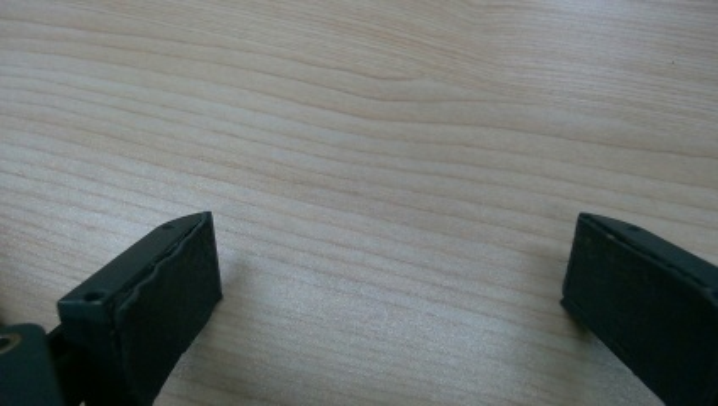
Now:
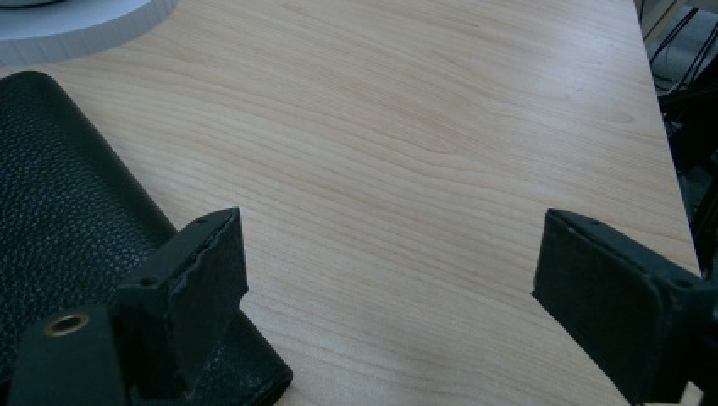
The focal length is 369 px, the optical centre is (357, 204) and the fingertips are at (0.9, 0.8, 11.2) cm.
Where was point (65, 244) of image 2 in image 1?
out of view
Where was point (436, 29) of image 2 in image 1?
out of view
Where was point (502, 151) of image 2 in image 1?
[494, 63]
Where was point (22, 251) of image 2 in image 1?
out of view
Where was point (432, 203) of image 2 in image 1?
[383, 164]
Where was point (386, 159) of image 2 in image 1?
[313, 103]
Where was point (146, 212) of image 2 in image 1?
out of view
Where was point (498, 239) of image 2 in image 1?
[490, 208]
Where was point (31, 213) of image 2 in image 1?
out of view
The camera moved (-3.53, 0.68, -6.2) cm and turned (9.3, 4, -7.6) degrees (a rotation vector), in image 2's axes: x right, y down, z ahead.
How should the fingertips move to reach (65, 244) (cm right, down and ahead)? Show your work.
Same point in image 1: out of view, so can't triangulate
Depth ~ 12.2 cm
Right of the camera ~ -9.8 cm
Down from the camera ~ 1.4 cm
Offset = (right, down, depth) - fingertips = (-9.8, 1.4, 12.2) - (0.9, 0.8, 11.2) = (-10.7, 0.6, 1.0) cm
Is that point where the fingertips would close? no
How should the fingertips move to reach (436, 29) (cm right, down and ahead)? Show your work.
Same point in image 1: out of view, so can't triangulate
Depth ~ 27.4 cm
Right of the camera = (x - centre x) * depth / focal length = (436 - 357) * 27.4 / 369 = 5.9 cm
Down from the camera = (y - centre y) * depth / focal length = (29 - 204) * 27.4 / 369 = -13.0 cm
Offset = (right, down, depth) - fingertips = (5.9, -13.0, 27.4) - (0.9, 0.8, 11.2) = (5.0, -13.8, 16.2) cm
Is that point where the fingertips would close? no
